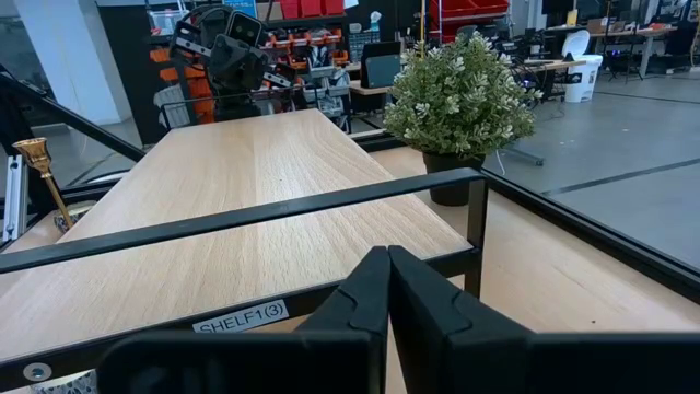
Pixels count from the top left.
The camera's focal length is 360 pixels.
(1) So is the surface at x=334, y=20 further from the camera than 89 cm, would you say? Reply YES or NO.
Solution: YES
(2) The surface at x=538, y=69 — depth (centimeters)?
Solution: The surface at x=538, y=69 sits about 286 cm away.
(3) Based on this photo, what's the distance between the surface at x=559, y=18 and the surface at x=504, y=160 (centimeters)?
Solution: Approximately 297 cm.
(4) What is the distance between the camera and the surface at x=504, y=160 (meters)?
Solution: 2.99 m or so.
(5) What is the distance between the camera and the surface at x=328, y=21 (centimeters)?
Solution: The surface at x=328, y=21 sits about 220 cm away.
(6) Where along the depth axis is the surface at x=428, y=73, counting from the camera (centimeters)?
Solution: Approximately 42 cm.
